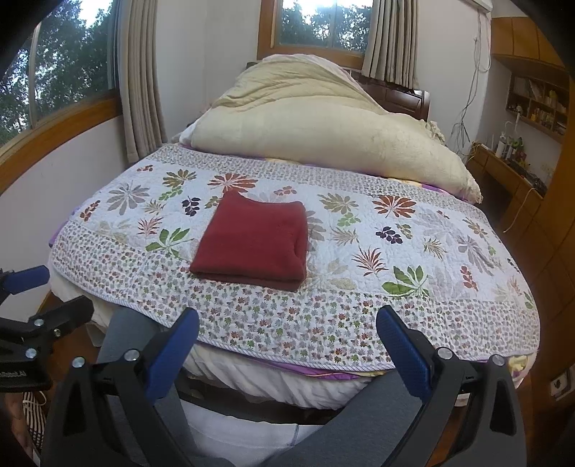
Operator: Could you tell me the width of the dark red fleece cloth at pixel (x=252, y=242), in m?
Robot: The dark red fleece cloth at pixel (x=252, y=242) is approximately 0.235 meters in width.
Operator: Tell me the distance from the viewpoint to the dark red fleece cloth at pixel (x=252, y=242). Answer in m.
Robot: The distance between the lens and the dark red fleece cloth at pixel (x=252, y=242) is 0.468 meters.
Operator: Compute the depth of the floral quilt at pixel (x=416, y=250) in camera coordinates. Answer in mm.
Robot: In this image, the depth of the floral quilt at pixel (x=416, y=250) is roughly 535 millimeters.
